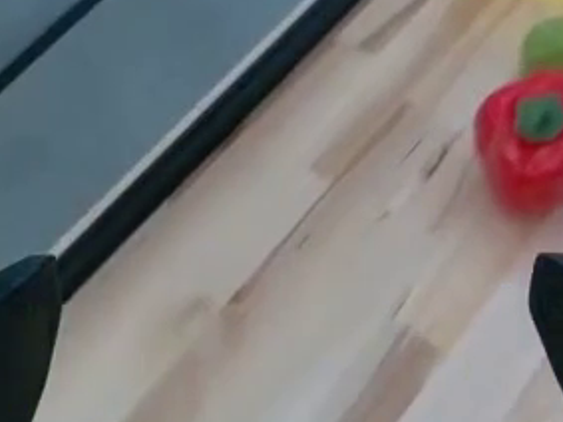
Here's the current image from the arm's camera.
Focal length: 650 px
depth reading for the surface at <321, 80> (mm) = 525
depth reading for the surface at <138, 417> (mm) = 411
depth reading for the surface at <480, 52> (mm) = 512
depth reading for the surface at <558, 104> (mm) = 381
depth reading for the surface at <416, 315> (mm) = 414
